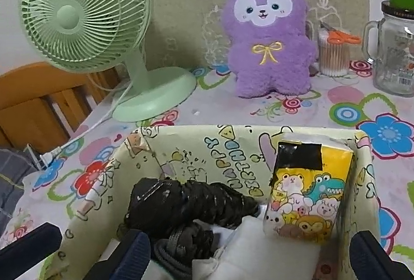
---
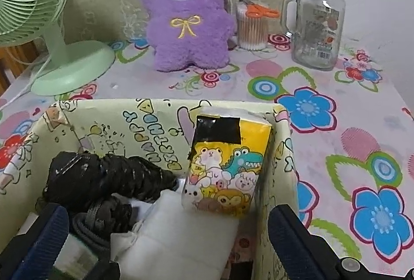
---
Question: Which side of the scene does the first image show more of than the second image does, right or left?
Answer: left

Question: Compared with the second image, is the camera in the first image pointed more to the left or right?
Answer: left

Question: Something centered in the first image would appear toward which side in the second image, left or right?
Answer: left

